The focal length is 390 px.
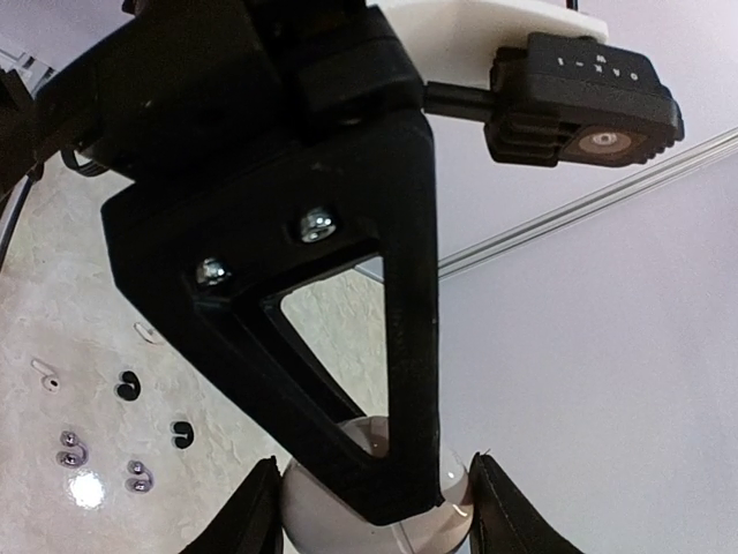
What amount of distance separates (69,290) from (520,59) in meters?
0.376

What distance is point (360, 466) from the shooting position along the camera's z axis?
0.231 feet

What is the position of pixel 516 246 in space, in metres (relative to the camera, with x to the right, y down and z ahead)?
(0.294, -0.059, 0.759)

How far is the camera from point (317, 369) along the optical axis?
10.3cm

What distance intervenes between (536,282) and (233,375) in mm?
729

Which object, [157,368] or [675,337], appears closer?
[157,368]

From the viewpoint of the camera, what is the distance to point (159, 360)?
0.342 meters

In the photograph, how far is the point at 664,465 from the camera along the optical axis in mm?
458

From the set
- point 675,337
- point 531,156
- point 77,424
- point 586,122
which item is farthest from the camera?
point 675,337

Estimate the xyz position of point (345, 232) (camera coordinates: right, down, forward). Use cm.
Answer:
(-0.4, -0.7, 6.8)

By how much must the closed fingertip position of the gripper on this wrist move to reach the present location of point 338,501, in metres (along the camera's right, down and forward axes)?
(-0.008, -0.002, -0.015)

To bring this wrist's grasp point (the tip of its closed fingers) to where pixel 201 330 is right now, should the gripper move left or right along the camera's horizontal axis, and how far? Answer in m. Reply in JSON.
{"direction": "left", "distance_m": 0.031}

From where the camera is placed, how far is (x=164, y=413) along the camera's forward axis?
32.3 cm

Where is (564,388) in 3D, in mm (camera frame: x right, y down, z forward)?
(339, 197, 613)

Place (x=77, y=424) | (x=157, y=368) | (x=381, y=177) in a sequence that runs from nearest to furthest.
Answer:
(x=381, y=177) < (x=77, y=424) < (x=157, y=368)

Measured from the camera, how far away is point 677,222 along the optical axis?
0.565m

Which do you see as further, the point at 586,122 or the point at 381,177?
the point at 586,122

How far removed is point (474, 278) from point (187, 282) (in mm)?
773

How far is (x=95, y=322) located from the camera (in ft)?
0.977

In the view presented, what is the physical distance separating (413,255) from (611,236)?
0.734 metres

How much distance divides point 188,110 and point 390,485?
0.075m

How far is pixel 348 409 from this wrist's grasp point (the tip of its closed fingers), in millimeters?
20

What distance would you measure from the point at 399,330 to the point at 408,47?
0.066 metres

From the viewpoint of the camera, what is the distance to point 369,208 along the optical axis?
0.061 metres

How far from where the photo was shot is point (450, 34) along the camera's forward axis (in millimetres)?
80

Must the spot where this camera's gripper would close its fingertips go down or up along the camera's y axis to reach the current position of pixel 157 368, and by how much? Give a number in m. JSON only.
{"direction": "down", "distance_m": 0.037}
